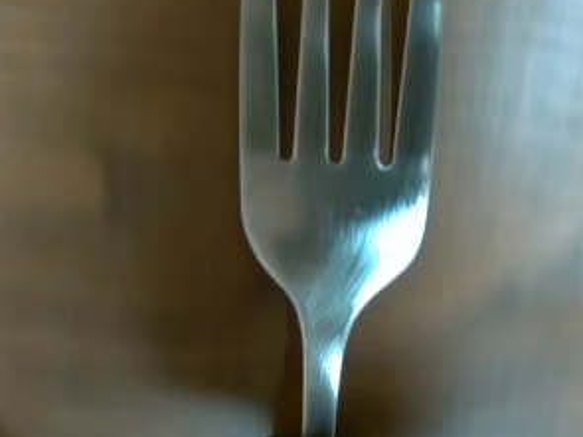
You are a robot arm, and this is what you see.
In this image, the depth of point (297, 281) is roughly 3.3in.
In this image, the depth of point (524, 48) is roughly 3.0in.
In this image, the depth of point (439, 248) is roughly 3.3in.
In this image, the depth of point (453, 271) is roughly 3.4in.
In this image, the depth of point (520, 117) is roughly 3.1in.
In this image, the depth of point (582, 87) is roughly 3.0in.
